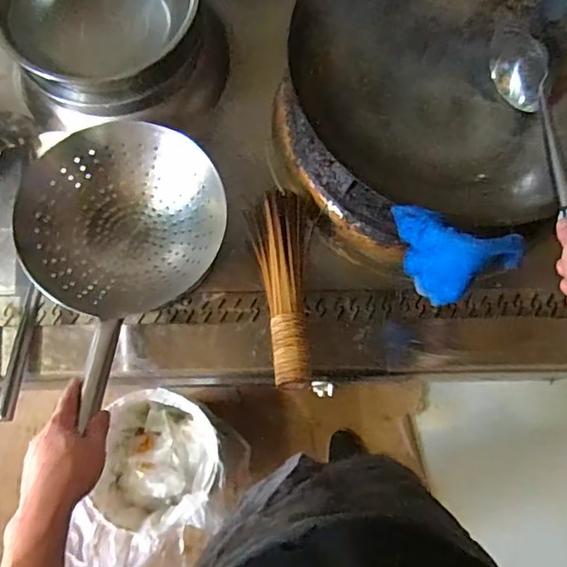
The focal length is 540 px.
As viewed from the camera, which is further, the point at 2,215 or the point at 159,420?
the point at 159,420

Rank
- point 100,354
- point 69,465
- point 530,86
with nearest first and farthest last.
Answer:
point 69,465 < point 100,354 < point 530,86

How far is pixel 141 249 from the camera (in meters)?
0.878

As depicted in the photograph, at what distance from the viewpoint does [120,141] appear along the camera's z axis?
832mm

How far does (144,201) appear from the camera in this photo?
86.6 cm

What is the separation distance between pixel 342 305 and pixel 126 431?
31.36 inches

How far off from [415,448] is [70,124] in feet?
3.981

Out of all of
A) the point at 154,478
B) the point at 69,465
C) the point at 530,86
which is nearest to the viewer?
the point at 69,465

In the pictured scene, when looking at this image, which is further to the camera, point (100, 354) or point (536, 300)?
point (536, 300)

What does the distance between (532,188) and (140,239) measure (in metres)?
0.611

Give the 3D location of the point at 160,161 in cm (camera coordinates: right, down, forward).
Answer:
(-19.0, -18.9, 83.9)

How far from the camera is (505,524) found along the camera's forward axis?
1563mm

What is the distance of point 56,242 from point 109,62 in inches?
12.19

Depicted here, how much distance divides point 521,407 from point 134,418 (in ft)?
3.538

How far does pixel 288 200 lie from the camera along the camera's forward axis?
32.02 inches

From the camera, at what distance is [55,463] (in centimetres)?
55.3

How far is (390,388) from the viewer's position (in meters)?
1.543

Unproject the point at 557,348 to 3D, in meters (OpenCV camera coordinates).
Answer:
(0.429, 0.102, 0.848)

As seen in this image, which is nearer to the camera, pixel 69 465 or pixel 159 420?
pixel 69 465

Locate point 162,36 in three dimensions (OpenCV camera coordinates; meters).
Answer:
(-0.196, -0.401, 0.876)

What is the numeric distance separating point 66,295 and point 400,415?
3.481 ft

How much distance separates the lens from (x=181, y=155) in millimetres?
823

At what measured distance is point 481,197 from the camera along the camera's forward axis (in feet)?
2.490
